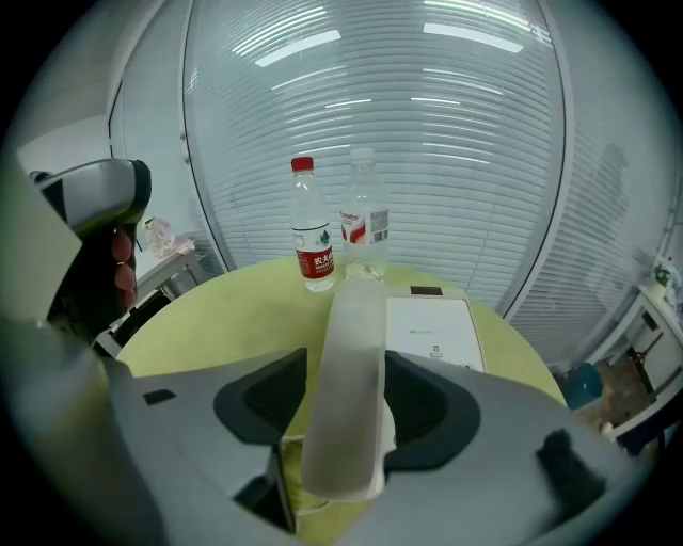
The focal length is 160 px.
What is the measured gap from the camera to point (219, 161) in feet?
1.298

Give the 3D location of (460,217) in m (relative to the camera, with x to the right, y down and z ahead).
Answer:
(0.275, -0.129, 0.317)

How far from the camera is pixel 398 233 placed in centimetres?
38.7

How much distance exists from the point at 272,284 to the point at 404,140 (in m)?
0.422

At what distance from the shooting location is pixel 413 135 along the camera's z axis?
10.16 inches

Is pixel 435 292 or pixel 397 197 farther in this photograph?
pixel 397 197

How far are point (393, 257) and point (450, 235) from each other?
15.8cm

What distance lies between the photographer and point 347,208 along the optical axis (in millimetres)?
201

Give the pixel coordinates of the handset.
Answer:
[350,340]

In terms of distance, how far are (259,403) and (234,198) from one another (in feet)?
2.024

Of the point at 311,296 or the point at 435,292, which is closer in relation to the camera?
the point at 435,292

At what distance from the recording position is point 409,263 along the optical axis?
419 mm

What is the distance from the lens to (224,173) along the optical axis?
418 millimetres

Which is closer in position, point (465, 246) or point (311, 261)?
point (311, 261)

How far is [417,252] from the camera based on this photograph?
39.6cm

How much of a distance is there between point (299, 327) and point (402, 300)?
0.161m

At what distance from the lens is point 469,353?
0.406 feet

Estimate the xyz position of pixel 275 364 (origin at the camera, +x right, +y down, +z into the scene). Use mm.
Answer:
(-34, 47, 72)
